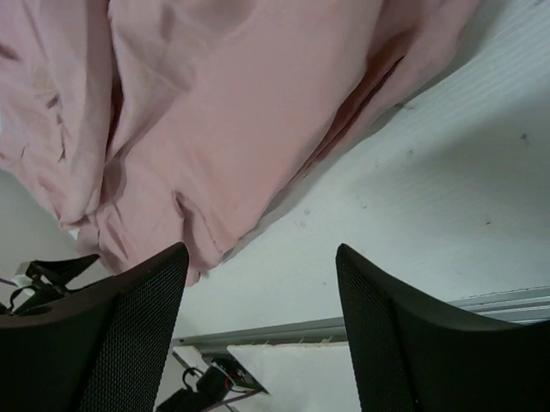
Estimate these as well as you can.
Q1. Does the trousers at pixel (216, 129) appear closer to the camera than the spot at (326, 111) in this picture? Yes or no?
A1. no

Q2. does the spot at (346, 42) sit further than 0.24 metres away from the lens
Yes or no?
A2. no

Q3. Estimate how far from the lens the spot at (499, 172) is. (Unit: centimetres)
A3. Depth: 16.2 centimetres.

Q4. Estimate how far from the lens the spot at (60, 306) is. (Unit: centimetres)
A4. Depth: 7.8 centimetres.

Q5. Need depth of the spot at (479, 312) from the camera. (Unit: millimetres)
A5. Around 221 millimetres.

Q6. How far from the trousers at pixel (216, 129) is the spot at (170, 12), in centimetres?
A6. I'd say 8.2 centimetres.

